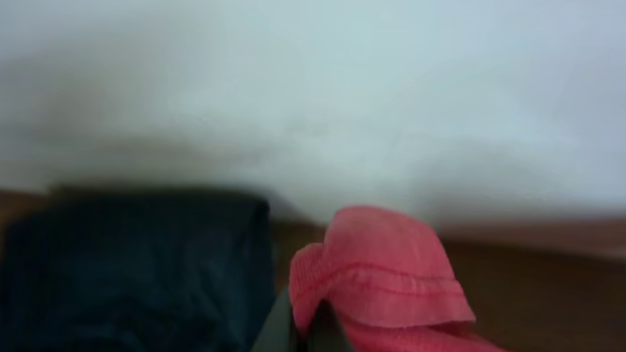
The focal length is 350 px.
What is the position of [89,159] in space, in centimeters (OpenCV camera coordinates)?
(-23.5, -1.7, 35.7)

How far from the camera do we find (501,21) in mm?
189

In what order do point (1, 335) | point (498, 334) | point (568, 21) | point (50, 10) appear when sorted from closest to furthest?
point (568, 21) → point (50, 10) → point (1, 335) → point (498, 334)

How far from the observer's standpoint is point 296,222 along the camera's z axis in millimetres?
418

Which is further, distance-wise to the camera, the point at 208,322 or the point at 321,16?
the point at 208,322

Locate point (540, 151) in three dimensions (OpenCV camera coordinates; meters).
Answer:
(0.175, -0.019, 0.269)

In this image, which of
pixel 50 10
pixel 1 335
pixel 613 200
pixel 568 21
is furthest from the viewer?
pixel 613 200

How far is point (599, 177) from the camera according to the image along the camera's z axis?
0.936 ft

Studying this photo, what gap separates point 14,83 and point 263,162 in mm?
211

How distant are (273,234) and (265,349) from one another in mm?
352

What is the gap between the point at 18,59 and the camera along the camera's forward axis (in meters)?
0.250

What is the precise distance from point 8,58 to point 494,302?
1.598 feet

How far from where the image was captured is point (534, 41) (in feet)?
0.642

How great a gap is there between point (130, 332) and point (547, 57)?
37.0 cm

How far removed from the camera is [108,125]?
305 millimetres

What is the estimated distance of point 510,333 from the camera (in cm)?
35.0

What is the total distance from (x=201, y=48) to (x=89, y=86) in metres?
0.109

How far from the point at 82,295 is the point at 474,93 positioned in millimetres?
365

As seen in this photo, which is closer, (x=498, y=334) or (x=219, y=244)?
(x=219, y=244)

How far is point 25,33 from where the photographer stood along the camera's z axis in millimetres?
231

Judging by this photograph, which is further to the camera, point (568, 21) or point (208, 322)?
point (208, 322)

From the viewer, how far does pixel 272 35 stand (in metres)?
0.212

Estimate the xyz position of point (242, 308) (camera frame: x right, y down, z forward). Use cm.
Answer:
(-6.3, 11.7, 30.4)
